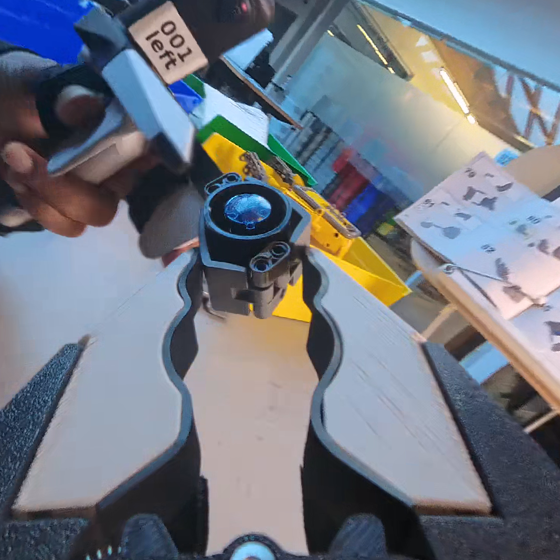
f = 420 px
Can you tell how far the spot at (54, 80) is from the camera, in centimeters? 18.3
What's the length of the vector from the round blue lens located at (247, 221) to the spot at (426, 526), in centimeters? 10.4
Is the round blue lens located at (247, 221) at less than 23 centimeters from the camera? yes
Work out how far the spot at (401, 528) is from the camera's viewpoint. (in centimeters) 6.4
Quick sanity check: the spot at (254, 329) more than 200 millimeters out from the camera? yes
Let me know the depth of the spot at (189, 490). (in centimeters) 7.5
